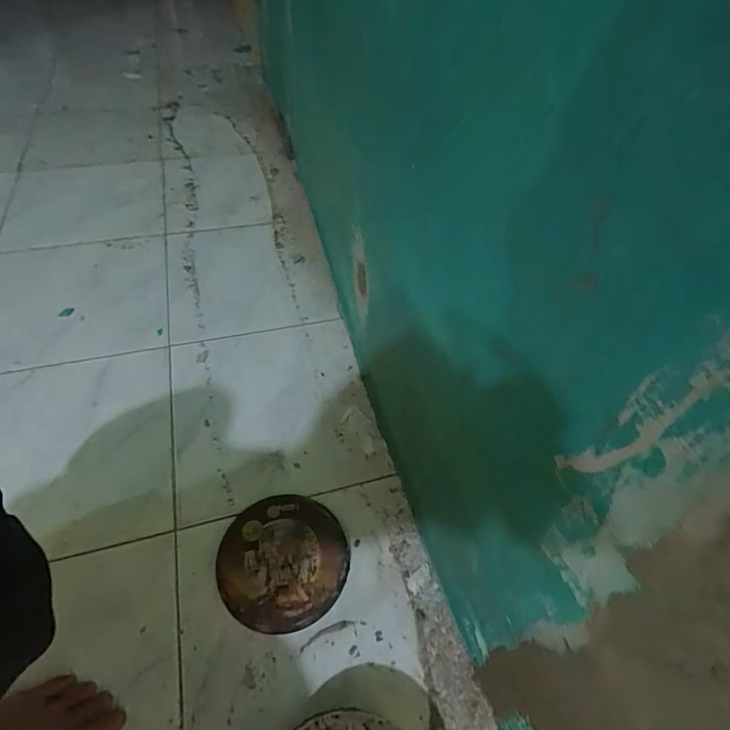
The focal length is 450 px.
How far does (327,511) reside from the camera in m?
0.564

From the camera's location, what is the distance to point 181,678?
460mm

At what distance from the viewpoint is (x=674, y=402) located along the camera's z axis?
7.26 inches

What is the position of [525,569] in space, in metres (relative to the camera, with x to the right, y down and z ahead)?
(0.115, 0.146, 0.325)

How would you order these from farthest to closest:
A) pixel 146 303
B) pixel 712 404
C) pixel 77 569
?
pixel 146 303 → pixel 77 569 → pixel 712 404

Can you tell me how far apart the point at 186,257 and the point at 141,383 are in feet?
0.954

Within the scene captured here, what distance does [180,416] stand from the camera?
2.113 feet

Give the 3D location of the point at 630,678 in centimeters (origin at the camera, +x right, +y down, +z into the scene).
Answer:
(14.2, 16.8, 24.4)

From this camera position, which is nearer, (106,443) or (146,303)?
(106,443)

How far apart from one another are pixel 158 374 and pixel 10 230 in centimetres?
49.8

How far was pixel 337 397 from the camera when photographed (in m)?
0.684

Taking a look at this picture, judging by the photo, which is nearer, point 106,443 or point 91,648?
point 91,648

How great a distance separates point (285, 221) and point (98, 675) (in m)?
0.794

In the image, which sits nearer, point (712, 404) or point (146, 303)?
point (712, 404)

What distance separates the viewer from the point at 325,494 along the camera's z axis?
587 mm

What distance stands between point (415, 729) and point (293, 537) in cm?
22.4

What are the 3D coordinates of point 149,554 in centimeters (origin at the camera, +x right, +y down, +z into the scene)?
(-25.1, 22.0, 53.0)

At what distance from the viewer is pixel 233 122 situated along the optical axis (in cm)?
125.2

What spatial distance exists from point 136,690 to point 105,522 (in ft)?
0.604

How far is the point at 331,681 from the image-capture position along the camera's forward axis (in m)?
0.464

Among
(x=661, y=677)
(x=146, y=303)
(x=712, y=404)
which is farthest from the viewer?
(x=146, y=303)

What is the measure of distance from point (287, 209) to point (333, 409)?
499mm

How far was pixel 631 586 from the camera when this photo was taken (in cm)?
23.0
